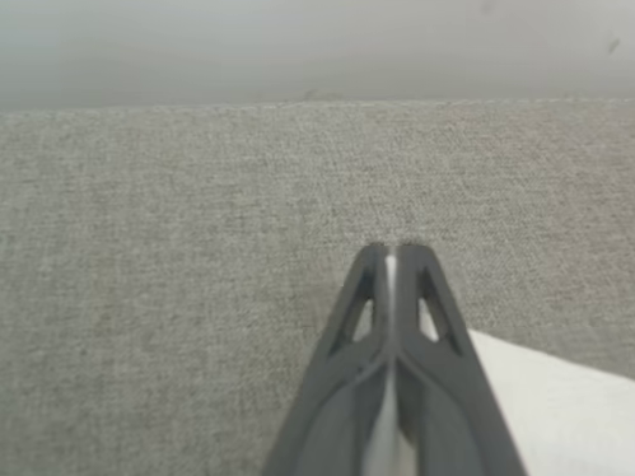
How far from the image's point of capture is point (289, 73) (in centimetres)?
28.8

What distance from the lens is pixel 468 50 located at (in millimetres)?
290

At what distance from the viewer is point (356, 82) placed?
0.977 ft

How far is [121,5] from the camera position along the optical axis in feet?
0.809

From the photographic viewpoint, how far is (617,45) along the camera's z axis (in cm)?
30.0

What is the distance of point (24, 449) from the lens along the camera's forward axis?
109 mm

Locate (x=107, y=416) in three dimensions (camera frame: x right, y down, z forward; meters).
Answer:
(-0.036, 0.030, 0.113)

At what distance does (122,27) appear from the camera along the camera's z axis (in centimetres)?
25.5

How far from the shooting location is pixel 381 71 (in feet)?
0.964

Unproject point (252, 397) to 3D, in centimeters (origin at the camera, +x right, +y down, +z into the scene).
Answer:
(-1.1, 2.8, 11.6)

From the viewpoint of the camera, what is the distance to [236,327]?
12.5cm

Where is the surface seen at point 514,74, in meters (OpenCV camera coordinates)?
(0.101, -0.084, 0.308)

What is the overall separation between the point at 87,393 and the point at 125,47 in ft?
0.614
